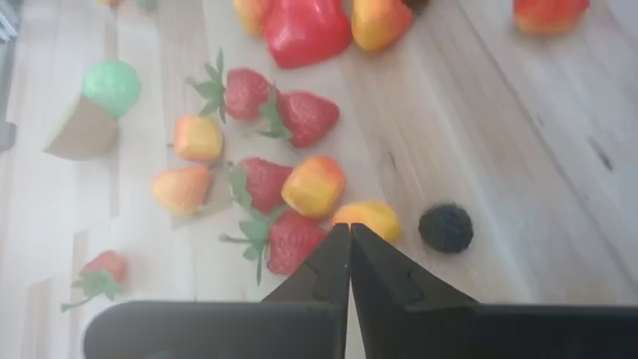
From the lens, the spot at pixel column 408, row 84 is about 18.0 cm away.
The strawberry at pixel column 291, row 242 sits 15.0 cm from the camera.
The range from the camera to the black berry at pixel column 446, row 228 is 13.4 cm.
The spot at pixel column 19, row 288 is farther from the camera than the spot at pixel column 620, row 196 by 10.6 cm.
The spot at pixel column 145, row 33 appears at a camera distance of 27.9 cm.
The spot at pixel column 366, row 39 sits 17.8 cm from the camera.
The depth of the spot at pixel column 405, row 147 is 17.0 cm.
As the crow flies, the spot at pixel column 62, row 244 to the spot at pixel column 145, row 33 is 18.5 cm.
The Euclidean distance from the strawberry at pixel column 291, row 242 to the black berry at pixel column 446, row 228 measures 6.8 cm.
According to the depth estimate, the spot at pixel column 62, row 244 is 23.6 cm from the camera.
